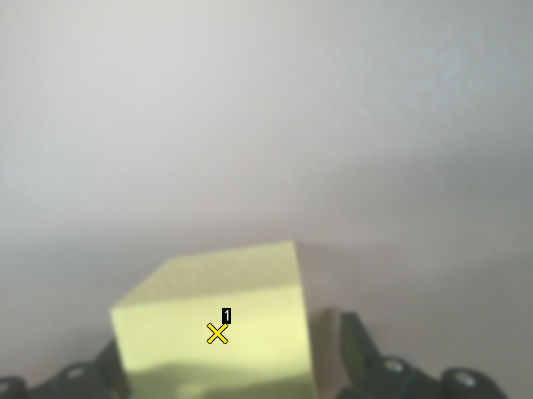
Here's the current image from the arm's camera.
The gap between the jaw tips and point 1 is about 7 centimeters.
